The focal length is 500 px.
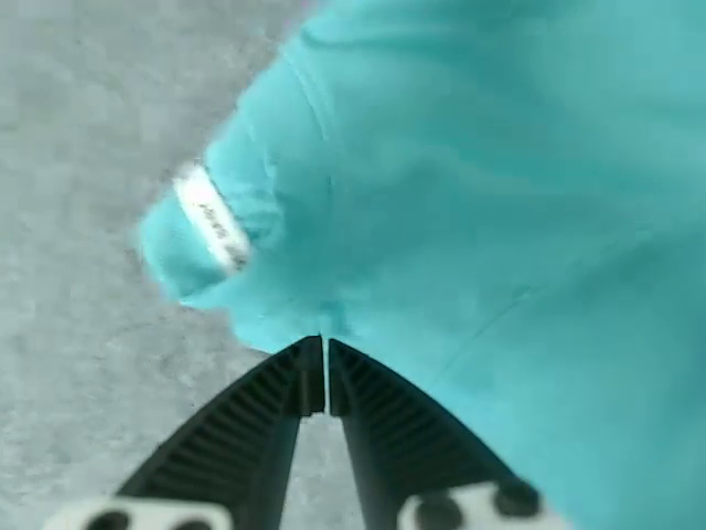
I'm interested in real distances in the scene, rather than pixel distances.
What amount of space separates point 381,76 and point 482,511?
125mm

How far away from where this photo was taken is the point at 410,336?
0.160 m

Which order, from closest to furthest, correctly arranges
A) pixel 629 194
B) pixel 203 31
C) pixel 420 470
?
pixel 420 470 → pixel 629 194 → pixel 203 31

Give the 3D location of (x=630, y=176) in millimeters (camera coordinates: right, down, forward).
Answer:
(82, -27, 147)

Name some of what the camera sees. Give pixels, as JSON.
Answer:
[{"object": "white label", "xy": [209, 231]}]

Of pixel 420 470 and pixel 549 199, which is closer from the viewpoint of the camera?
pixel 420 470

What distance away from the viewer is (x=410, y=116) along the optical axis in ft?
0.506

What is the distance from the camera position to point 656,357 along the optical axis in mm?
152

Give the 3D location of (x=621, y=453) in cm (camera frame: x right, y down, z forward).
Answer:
(8.3, 5.7, 15.3)

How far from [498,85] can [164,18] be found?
0.122 m

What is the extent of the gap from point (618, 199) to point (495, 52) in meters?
0.057

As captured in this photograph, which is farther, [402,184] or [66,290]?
[66,290]

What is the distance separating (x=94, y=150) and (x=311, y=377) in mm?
136

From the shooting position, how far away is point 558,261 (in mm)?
151

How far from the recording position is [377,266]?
0.527ft

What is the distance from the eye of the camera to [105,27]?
0.617 feet

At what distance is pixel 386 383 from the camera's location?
0.115 metres

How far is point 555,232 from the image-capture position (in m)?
0.151
